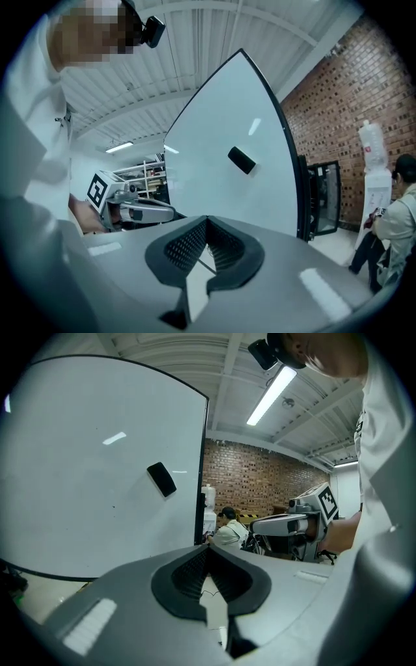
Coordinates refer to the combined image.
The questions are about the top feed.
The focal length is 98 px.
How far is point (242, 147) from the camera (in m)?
0.38
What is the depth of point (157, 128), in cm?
323.3
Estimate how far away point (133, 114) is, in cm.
219.2
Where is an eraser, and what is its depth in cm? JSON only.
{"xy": [242, 160], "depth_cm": 34.6}
